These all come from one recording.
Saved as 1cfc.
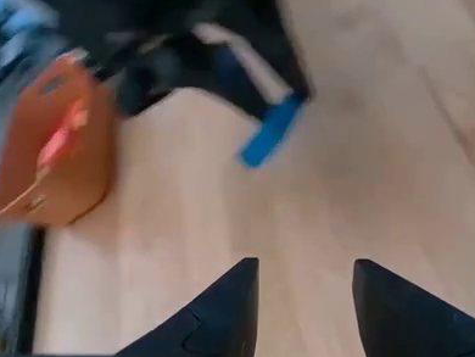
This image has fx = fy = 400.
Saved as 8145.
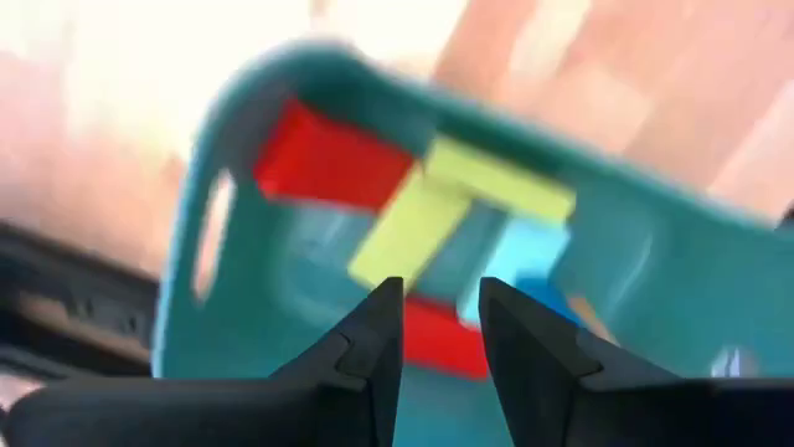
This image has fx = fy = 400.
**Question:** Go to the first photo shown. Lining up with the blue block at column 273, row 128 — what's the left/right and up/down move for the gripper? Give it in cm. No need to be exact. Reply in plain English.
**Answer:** 1 centimeter left and 2 centimeters up to line up with the blue block at column 273, row 128.

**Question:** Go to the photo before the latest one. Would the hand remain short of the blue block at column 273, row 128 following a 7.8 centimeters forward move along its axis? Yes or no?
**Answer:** Yes

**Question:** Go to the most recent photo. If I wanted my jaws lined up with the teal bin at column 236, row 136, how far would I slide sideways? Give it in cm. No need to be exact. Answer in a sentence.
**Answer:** It comes to 6 centimeters left.

